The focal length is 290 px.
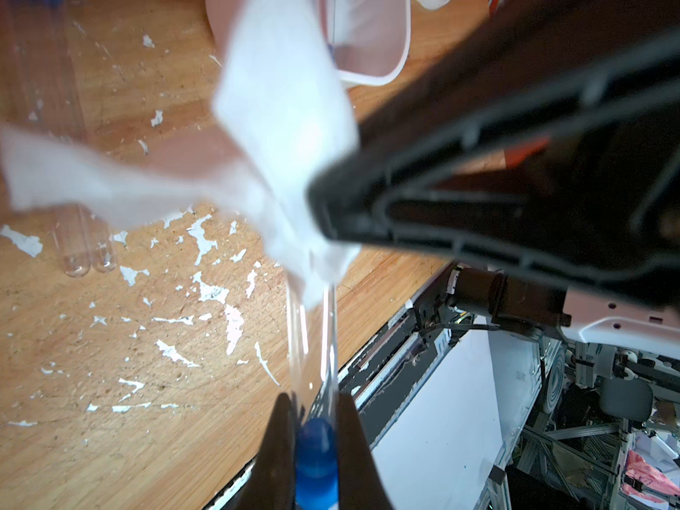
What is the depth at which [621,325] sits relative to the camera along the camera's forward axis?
0.32 meters

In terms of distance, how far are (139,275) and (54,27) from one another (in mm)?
140

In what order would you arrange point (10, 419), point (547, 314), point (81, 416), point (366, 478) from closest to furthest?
point (366, 478) < point (10, 419) < point (81, 416) < point (547, 314)

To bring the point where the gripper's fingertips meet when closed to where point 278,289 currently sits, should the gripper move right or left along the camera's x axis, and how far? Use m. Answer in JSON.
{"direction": "left", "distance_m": 0.050}

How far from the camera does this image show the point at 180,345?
0.684 feet

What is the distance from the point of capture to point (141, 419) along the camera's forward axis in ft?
0.64

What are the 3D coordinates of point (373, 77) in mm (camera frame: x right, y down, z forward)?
(25, -128, 220)

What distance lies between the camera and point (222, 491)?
24.3 centimetres

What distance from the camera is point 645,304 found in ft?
0.22

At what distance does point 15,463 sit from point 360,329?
28.1cm

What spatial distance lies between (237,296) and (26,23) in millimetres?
195

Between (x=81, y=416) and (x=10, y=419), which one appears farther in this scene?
(x=81, y=416)

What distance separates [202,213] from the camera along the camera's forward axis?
0.683 ft

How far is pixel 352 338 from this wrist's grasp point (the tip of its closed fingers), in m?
0.24

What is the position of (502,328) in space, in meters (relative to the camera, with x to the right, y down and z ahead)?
(0.213, 0.091, 0.397)

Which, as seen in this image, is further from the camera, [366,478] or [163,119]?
[163,119]

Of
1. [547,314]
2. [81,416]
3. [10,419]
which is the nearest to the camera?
[10,419]

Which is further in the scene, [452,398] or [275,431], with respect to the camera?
[452,398]

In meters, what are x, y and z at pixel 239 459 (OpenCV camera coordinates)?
(-0.090, 0.169, 0.251)

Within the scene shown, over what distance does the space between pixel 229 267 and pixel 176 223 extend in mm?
51

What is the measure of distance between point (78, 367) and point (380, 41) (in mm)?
329

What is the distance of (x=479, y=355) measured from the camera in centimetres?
55.9

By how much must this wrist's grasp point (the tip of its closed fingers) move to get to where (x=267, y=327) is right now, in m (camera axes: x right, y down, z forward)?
(-0.059, 0.013, 0.159)

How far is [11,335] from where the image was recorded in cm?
14.8

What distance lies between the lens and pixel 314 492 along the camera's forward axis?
0.246 feet

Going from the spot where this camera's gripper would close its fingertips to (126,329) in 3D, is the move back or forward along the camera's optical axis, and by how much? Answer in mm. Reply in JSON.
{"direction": "forward", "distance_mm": 88}

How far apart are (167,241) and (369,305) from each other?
22.7 cm
